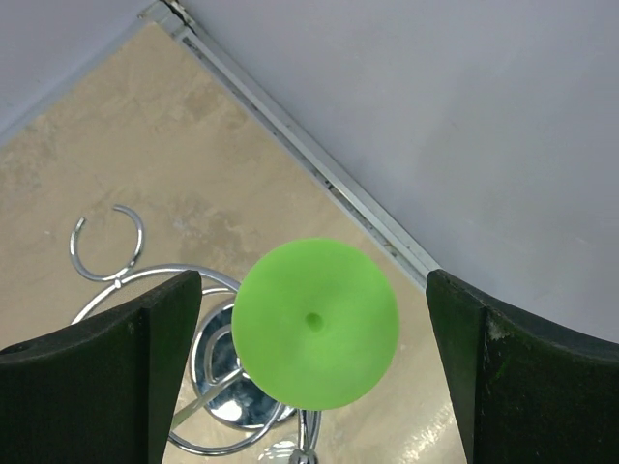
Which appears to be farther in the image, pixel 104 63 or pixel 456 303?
pixel 104 63

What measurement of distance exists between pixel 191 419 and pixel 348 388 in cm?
32.7

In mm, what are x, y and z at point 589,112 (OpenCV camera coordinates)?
(134, -61, 183)

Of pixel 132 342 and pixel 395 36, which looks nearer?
pixel 132 342

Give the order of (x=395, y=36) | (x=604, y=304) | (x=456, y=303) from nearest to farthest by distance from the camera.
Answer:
(x=456, y=303)
(x=395, y=36)
(x=604, y=304)

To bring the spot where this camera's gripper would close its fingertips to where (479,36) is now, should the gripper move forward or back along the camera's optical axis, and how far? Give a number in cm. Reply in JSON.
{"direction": "forward", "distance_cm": 5.1}

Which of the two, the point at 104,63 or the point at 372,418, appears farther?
the point at 104,63

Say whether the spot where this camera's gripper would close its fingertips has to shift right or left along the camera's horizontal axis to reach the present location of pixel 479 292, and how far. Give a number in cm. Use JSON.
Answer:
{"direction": "right", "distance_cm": 5.1}

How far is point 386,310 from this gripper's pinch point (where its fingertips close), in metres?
0.038

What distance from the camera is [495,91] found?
0.220 metres

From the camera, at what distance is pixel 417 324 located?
41.6cm

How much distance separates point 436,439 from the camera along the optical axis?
0.393 metres

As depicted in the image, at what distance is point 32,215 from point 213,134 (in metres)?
0.253

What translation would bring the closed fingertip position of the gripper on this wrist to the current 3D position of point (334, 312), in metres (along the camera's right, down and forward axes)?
(0.009, 0.018, 0.020)

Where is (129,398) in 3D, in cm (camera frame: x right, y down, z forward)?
(-4.6, 4.0, 9.2)

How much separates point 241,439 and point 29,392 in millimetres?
399

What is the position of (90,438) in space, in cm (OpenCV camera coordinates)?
(-4.7, 4.2, 7.7)

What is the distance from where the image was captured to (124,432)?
9.0 centimetres

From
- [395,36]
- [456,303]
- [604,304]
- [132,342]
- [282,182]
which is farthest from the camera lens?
[282,182]

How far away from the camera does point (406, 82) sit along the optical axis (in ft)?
0.917

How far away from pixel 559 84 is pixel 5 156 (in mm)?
618

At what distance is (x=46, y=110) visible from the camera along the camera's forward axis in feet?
1.656

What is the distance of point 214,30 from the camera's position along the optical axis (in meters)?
0.511

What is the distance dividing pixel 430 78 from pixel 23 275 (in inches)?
20.11

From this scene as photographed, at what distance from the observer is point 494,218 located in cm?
31.9

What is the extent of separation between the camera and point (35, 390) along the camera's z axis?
0.062 m

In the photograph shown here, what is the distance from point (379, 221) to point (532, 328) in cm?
37.8
